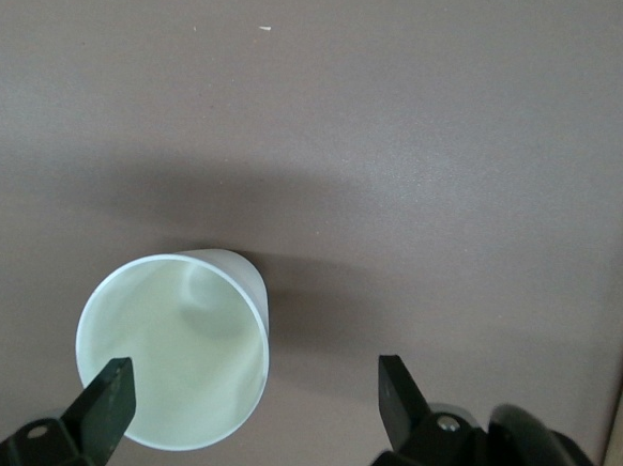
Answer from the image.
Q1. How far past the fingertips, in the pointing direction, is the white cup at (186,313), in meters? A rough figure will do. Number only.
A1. 0.07

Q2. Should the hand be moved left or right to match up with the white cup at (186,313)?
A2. left

